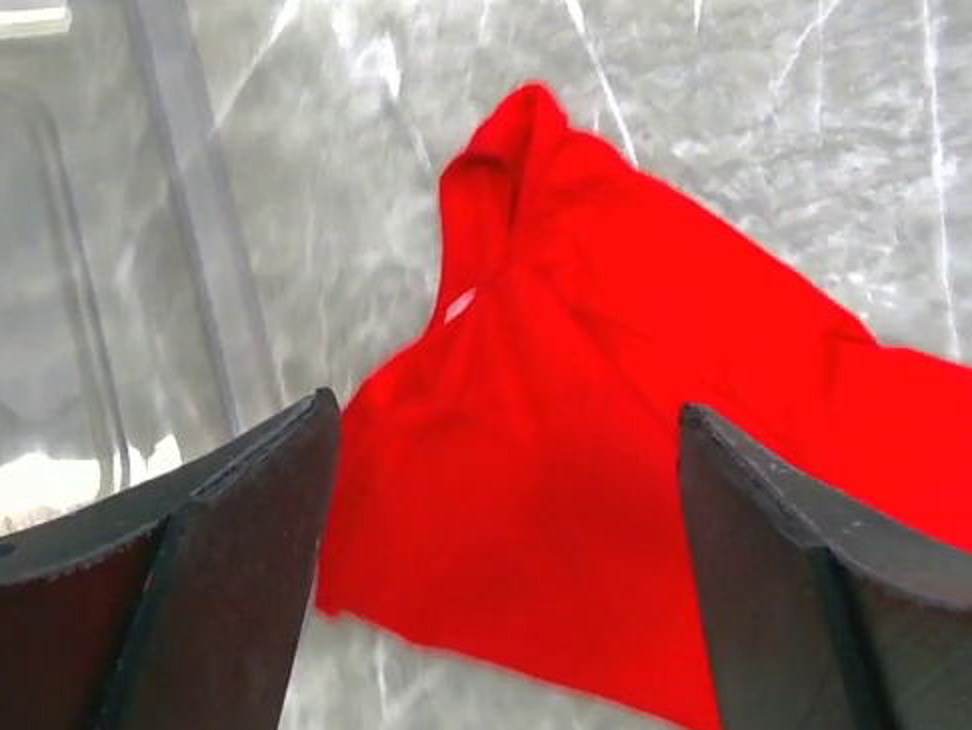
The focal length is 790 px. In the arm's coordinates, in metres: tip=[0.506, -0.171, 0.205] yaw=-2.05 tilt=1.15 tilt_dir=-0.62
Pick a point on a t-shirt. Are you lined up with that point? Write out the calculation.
T-shirt: at (701, 321)
Going straight down, the gripper lands at: (395, 469)
Gap right in the picture: about 0.136 m
Gap up in the picture: about 0.072 m
Picture right, in the arm's axes = (cos(yaw), sin(yaw)) = (cos(-2.05), sin(-2.05)) = (-0.461, -0.887)
Picture up, in the arm's axes = (-sin(yaw), cos(yaw)) = (0.887, -0.461)
Move = gap right * picture right + gap up * picture up = 0.136 * (-0.461, -0.887) + 0.072 * (0.887, -0.461) = (0.001, -0.154) m
Target = tip + move = (0.506, -0.171) + (0.001, -0.154) = (0.507, -0.325) m
Distance to move = sqrt(0.001^2 + (-0.154)^2) = 0.154 m
Lined up (within 0.02 m)? 0.154 >= 0.02, so no
